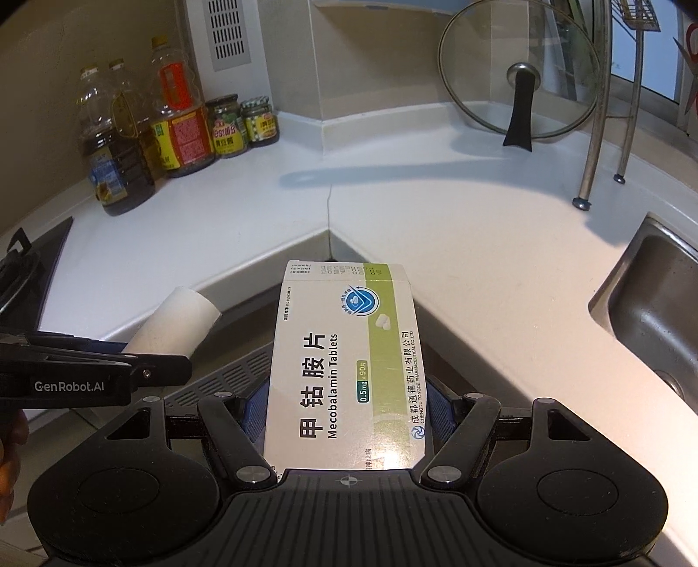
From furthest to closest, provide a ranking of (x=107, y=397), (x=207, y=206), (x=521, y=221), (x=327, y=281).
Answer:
(x=207, y=206), (x=521, y=221), (x=327, y=281), (x=107, y=397)

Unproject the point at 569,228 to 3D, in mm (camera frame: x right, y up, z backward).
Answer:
(265, 88, -317)

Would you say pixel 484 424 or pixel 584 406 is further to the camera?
pixel 584 406

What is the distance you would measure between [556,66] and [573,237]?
20.40 inches

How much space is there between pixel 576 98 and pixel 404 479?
800 mm

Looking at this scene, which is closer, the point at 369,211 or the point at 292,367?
the point at 292,367

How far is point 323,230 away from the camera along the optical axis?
0.333 metres

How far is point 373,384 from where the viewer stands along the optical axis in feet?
0.411

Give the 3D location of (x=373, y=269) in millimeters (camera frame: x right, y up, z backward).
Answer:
(13, 16, -165)

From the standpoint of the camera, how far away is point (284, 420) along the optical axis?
11.5 cm

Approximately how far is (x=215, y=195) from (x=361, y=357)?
410 mm

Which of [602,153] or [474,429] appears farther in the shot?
[602,153]

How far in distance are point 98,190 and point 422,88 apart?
24.97 inches

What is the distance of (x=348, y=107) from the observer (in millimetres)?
483

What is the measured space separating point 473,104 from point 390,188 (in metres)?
0.440

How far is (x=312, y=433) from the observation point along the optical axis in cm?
11.2

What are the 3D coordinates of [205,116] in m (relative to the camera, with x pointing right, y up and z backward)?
(-0.269, 0.352, -0.502)

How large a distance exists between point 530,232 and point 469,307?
0.150m

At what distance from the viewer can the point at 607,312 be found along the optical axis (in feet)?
0.811

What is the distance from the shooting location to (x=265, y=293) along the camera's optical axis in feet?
1.164

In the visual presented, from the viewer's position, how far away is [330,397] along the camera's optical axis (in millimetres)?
122

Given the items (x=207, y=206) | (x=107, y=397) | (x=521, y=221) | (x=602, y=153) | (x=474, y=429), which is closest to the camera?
(x=474, y=429)

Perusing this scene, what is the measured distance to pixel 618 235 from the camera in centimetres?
30.7
